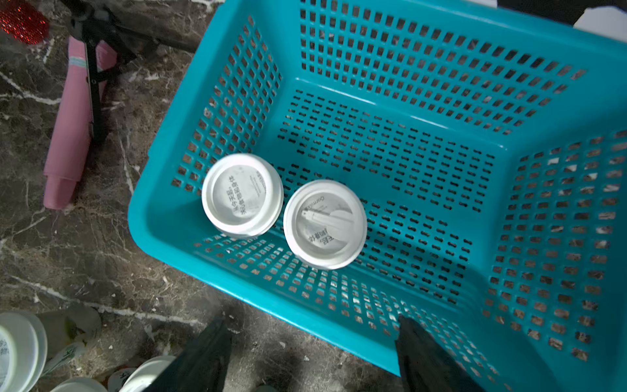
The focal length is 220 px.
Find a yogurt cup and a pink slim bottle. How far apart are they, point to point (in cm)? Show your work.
Yogurt cup: pixel (325, 225), depth: about 18.8 cm
Pink slim bottle: pixel (70, 140), depth: about 27.1 cm
Offset in the image plane: about 32.2 cm
Depth offset = 27.1 - 18.8 = 8.3 cm
Distance = sqrt(offset in the image plane^2 + depth offset^2) = sqrt(32.2^2 + 8.3^2) = 33.3 cm
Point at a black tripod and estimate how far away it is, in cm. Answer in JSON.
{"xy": [94, 23], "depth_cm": 23.9}
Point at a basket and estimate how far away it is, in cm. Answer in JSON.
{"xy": [456, 106], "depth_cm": 24.1}
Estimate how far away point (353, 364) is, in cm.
23.6
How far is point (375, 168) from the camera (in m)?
0.26
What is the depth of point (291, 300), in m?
0.15
